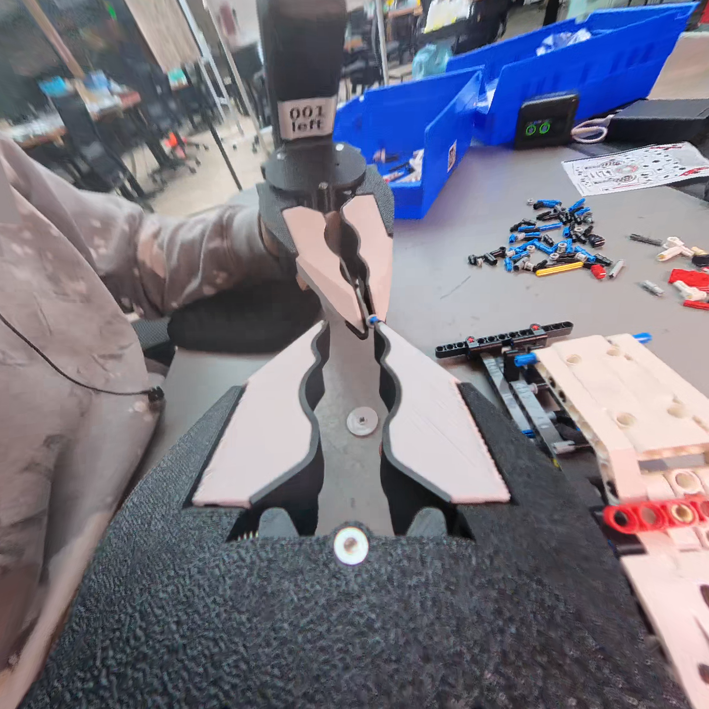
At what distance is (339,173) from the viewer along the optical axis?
0.209 m

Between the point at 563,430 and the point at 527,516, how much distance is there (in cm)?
11.9

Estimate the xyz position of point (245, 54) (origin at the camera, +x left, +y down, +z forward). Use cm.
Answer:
(77.8, -214.9, 212.8)

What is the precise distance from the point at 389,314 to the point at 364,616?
0.880ft

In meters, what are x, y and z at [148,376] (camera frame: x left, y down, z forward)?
(0.203, 0.021, 0.294)

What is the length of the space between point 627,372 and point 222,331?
1.035ft

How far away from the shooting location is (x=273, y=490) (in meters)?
0.064

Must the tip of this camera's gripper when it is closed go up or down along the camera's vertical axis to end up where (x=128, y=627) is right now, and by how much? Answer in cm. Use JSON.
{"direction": "down", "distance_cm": 5.4}

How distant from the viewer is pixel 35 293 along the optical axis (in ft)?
0.722

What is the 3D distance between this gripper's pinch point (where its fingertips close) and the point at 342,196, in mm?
117

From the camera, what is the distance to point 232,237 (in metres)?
0.314

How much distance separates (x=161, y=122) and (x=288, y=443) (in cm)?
514.5

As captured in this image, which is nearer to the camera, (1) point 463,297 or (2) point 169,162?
(1) point 463,297

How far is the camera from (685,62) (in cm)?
251.6

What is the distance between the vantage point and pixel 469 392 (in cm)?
9.2

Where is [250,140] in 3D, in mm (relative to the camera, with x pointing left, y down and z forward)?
(1432, -2943, 4084)

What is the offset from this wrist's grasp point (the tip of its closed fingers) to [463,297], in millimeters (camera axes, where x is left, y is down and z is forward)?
(-106, -42, 137)

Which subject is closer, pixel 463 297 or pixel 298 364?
pixel 298 364

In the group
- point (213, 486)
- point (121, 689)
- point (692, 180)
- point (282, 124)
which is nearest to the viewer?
point (121, 689)

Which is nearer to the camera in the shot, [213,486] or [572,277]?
[213,486]

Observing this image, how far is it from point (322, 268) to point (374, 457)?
13.0 cm

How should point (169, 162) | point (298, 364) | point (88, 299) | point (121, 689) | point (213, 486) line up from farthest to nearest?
point (169, 162)
point (88, 299)
point (298, 364)
point (213, 486)
point (121, 689)

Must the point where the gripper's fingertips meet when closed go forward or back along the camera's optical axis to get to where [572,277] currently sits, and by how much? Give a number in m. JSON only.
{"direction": "forward", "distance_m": 0.121}

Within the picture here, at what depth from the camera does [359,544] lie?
0.053 meters

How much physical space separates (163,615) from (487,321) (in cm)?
27.2

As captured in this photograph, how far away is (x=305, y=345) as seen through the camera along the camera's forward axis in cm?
11.5

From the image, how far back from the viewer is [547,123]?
1.441ft
